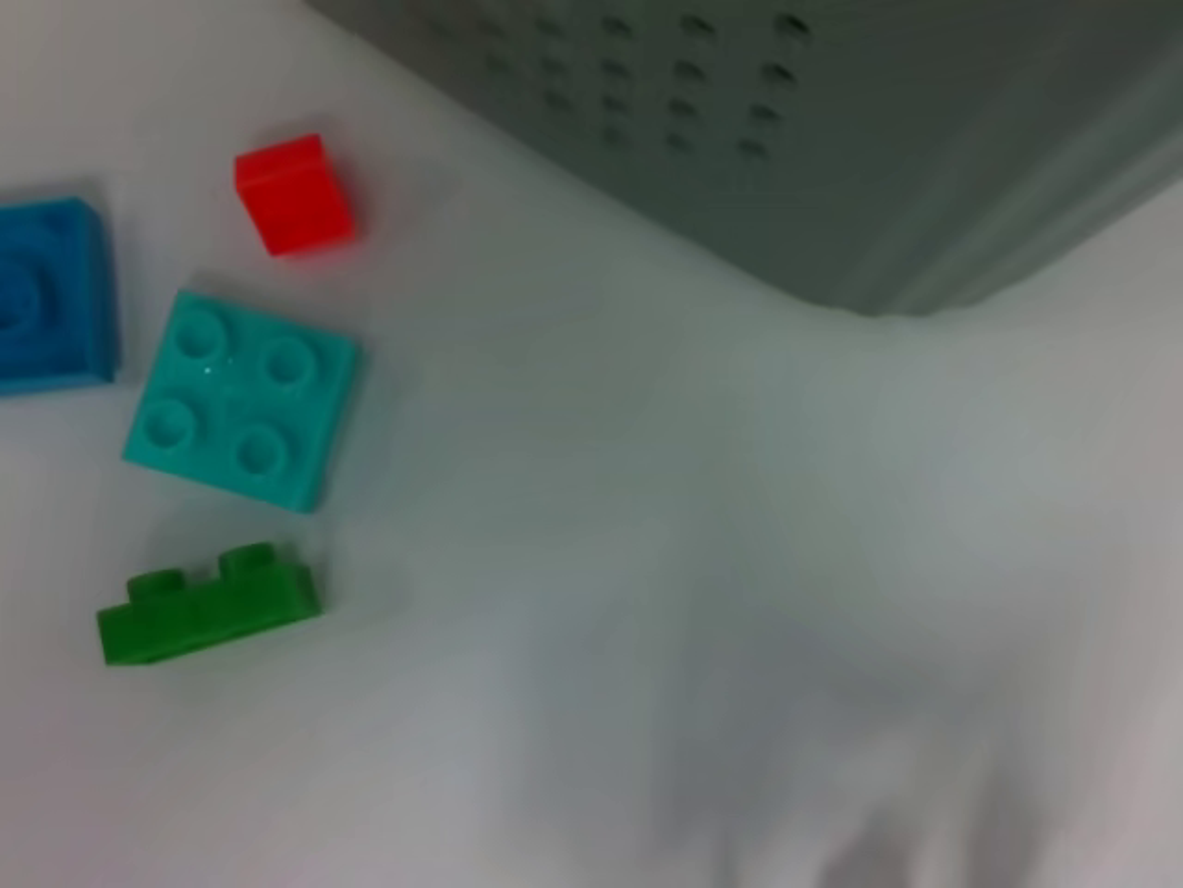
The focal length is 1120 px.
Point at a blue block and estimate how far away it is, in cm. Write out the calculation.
Position in the image: (248, 387)
Edge pixels: (151, 373), (335, 428)
Apparent span = sqrt((335 - 151)**2 + (428 - 373)**2) = 192 px
Physical span ~ 3.2 cm
Depth = focal length * physical span / apparent span = 1120 * 3.2 / 192 = 18.7 cm
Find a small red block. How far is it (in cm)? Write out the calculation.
Position in the image: (289, 189)
Edge pixels: (275, 144), (310, 248)
Apparent span = sqrt((310 - 275)**2 + (248 - 144)**2) = 110 px
Physical span ~ 1.8 cm
Depth = focal length * physical span / apparent span = 1120 * 1.8 / 110 = 18.3 cm
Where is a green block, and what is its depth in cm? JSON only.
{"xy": [170, 618], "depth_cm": 18.3}
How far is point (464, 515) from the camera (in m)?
0.198
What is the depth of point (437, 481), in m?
0.199
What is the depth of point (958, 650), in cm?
19.4
